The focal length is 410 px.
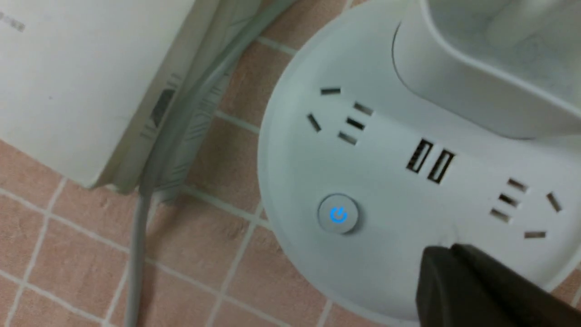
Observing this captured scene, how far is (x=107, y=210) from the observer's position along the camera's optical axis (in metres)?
0.200

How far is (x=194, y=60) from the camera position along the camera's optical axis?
0.575ft

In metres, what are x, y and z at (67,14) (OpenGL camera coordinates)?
(-0.089, 0.060, -0.158)

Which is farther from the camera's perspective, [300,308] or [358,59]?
[300,308]

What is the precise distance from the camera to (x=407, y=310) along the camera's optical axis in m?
0.159

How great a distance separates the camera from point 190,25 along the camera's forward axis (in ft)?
0.530

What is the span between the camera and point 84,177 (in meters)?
0.160

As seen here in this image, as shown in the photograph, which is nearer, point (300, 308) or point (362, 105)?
point (362, 105)

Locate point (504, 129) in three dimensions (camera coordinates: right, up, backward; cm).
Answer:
(7.1, 1.4, -14.2)

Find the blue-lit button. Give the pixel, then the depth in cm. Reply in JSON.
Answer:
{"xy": [338, 214], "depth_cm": 15.5}

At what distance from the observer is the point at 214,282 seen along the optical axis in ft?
0.640

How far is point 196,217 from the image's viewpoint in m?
0.195

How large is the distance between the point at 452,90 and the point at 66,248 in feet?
0.620

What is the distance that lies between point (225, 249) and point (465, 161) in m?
0.112

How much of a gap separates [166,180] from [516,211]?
0.146 metres

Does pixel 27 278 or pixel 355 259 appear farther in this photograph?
pixel 27 278

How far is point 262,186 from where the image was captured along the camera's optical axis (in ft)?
0.538

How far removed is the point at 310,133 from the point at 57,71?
0.330ft
